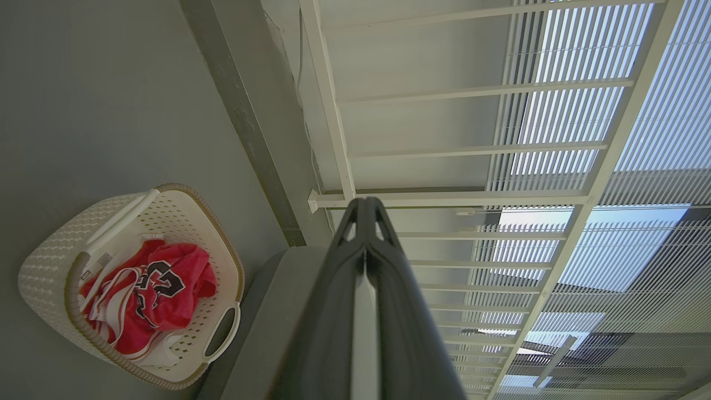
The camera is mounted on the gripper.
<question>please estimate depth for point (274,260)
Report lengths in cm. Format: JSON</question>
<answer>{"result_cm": 78.1}</answer>
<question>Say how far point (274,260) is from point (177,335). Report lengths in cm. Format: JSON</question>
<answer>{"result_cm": 34.7}</answer>
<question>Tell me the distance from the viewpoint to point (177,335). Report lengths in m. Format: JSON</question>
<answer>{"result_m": 0.443}</answer>
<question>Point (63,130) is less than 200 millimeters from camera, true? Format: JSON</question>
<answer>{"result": false}</answer>
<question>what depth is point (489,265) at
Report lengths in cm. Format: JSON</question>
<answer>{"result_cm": 117.4}</answer>
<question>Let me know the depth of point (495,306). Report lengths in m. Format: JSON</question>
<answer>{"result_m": 1.316}</answer>
